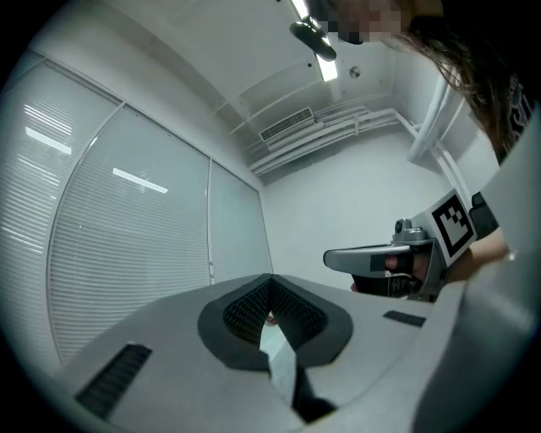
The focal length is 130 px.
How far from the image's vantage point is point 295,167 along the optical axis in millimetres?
2484

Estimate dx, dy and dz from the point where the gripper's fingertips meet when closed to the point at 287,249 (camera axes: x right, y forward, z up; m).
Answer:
(0.252, 1.833, -0.506)

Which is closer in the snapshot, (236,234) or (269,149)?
(236,234)

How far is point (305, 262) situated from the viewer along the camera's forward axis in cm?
176.7

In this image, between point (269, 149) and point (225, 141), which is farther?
point (269, 149)

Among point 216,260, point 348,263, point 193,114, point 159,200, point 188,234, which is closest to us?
point 348,263

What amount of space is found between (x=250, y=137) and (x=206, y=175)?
1.52 m

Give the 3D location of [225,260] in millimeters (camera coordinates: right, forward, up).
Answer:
(-431, 1118, -439)

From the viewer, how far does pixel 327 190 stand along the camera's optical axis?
6.589 ft

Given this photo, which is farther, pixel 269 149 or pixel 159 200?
pixel 269 149

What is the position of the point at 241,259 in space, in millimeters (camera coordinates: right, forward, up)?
(-325, 1324, -490)

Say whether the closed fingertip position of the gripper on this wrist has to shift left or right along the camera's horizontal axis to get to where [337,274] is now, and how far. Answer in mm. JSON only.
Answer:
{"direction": "right", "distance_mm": 900}

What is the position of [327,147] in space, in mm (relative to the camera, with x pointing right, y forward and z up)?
(1142, 2291, 1356)

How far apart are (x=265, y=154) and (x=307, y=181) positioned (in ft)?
3.25

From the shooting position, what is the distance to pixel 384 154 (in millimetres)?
1702

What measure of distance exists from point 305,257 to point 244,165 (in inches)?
71.79

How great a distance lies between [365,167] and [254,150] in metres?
2.12

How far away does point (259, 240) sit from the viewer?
1801mm

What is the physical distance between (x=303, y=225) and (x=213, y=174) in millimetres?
1476

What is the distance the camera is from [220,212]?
1.28 metres

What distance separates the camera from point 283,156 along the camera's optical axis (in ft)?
7.14

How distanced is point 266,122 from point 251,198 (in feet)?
5.01

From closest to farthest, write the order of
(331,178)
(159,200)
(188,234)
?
(159,200)
(188,234)
(331,178)

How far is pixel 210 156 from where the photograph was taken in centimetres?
136.9

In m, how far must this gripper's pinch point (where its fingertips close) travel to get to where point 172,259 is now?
0.94

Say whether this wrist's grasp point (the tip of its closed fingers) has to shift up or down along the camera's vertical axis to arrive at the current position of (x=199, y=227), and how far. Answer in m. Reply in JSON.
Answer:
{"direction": "down", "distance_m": 0.057}

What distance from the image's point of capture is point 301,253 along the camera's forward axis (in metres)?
1.84
